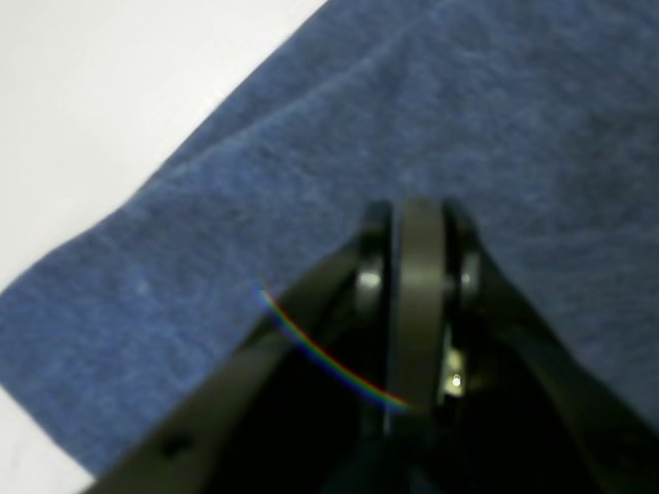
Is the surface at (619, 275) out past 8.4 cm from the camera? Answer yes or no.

Yes

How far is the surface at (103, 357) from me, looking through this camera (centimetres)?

About 13.0 cm

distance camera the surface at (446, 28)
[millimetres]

About 140 mm

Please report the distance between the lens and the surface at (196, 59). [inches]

About 6.3 in

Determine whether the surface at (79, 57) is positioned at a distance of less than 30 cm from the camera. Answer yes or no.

Yes

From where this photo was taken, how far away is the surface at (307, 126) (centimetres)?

About 13.5 cm

